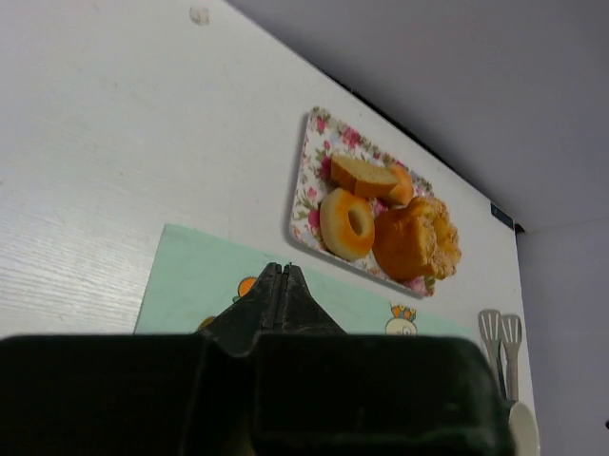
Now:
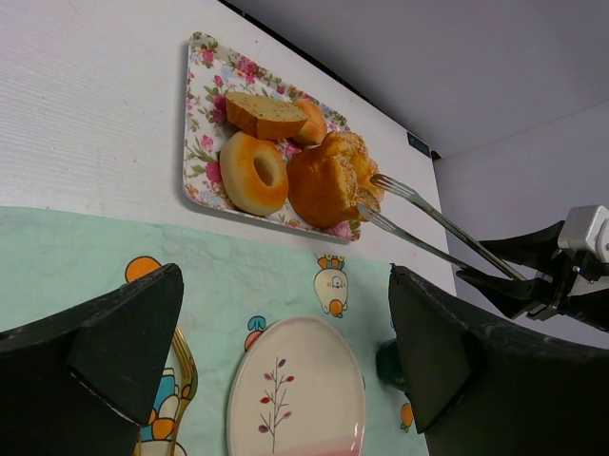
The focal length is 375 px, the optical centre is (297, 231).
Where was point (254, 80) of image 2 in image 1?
[355, 146]
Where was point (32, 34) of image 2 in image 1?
[205, 105]
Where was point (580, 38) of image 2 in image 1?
out of view
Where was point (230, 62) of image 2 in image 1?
[338, 130]
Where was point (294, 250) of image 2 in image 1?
[371, 295]
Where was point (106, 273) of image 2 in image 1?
[225, 285]
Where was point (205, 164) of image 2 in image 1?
[308, 211]
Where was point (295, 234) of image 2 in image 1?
[374, 281]
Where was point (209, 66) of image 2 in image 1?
[321, 132]
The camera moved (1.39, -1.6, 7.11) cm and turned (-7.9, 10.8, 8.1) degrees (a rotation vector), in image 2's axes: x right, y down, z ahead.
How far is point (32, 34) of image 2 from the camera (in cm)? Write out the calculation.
In image 1: (205, 105)
Lens distortion: small
Without the rotation = (205, 105) rotated by (7.9, -10.8, -8.1) degrees = (94, 54)
Disparity in x = 94 − 32 = 62 px
Pixels from centre = 94 − 297 = -203 px
Depth = (focal length × move right − pixels from centre × move ahead) / disparity = (375 × 1.39 − (-203) × 7.11) / 62 = (521.25 − (-1443.33)) / 62 = 1964.58 / 62 = 31.7 cm
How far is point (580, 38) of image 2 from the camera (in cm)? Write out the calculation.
In image 1: out of view, so can't triangulate
Depth ≈ 59.0 cm
